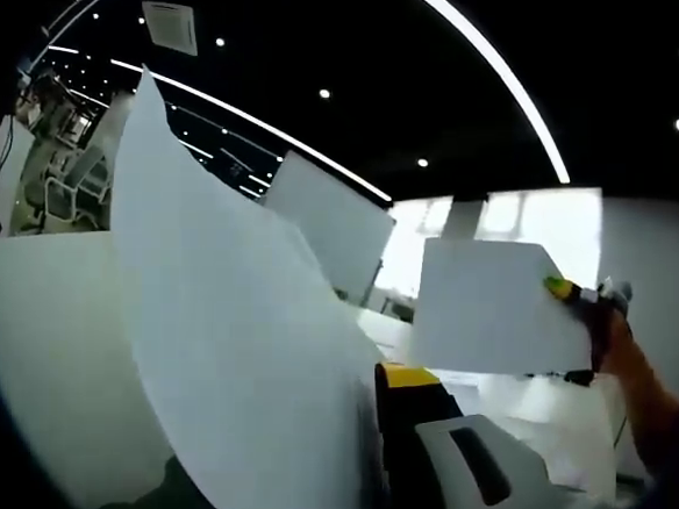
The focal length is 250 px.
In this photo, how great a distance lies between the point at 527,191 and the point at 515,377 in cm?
271.7

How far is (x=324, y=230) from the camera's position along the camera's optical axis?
1.441m

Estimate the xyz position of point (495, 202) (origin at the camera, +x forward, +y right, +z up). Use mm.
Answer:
(2782, 2113, 693)

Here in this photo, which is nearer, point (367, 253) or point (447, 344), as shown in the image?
point (447, 344)

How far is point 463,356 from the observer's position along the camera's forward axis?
0.921ft

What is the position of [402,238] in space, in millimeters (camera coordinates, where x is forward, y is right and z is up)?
(4316, 1142, 281)

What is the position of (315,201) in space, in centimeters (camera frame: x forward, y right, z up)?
(137.9, -13.7, 30.2)

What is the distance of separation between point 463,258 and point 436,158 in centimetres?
335.8

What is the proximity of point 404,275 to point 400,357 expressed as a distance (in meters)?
3.477

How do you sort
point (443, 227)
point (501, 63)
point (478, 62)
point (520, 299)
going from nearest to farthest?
point (520, 299)
point (501, 63)
point (478, 62)
point (443, 227)

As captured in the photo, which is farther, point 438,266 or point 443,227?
point 443,227

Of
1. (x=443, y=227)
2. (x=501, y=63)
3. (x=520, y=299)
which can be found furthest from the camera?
(x=443, y=227)

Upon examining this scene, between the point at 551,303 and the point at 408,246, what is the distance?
3897mm

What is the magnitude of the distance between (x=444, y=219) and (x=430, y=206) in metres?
0.536

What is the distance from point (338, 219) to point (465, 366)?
4.173 feet

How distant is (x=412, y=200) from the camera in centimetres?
462.2

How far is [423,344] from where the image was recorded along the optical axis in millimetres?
307

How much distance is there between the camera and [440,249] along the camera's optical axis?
35.7 centimetres

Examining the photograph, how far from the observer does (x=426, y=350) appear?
0.991ft

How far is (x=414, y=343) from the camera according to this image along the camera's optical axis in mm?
312

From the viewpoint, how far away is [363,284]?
1662mm

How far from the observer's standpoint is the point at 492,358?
26.5 centimetres

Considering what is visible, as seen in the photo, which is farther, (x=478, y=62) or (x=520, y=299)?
(x=478, y=62)
